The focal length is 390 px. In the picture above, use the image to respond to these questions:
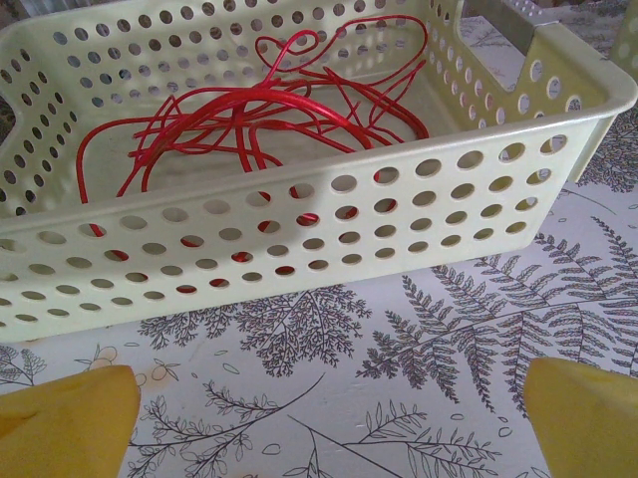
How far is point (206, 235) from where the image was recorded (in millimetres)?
143

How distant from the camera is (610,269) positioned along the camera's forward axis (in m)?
0.178

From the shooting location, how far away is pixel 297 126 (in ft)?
0.837

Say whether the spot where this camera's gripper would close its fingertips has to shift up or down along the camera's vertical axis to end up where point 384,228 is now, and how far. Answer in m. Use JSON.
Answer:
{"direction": "up", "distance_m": 0.039}

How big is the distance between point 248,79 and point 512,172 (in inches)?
8.96

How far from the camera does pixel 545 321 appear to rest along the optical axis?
166mm

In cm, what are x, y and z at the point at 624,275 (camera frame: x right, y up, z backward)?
(13.7, -1.6, -17.5)

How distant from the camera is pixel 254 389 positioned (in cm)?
16.3

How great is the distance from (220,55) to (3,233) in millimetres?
214

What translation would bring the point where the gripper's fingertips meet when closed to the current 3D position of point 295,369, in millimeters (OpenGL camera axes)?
(-13, -21, -72)

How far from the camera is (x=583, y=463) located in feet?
0.244

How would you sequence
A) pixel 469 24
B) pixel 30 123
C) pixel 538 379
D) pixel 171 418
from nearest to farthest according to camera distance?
pixel 538 379
pixel 171 418
pixel 30 123
pixel 469 24

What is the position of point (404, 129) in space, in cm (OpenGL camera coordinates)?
(5.5, 7.4, -26.0)

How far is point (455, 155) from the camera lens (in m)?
0.128

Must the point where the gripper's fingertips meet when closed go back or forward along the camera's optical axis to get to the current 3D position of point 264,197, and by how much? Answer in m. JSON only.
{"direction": "forward", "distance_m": 0.044}

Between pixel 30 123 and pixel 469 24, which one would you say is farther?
pixel 469 24

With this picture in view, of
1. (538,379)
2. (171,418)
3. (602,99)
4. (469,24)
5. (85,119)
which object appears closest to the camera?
(538,379)

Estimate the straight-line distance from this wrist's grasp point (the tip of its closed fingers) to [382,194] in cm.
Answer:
7.1

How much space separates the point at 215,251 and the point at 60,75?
0.225m

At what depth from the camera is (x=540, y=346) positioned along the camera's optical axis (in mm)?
159

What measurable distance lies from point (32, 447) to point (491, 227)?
0.165 meters

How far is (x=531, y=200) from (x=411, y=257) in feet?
0.182

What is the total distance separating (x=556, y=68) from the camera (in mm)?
153

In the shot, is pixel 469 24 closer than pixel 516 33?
No

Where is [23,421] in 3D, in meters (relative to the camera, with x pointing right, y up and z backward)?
(-0.054, -0.033, -0.070)

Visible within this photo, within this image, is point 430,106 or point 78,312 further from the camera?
point 430,106

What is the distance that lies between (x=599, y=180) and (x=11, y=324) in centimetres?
30.5
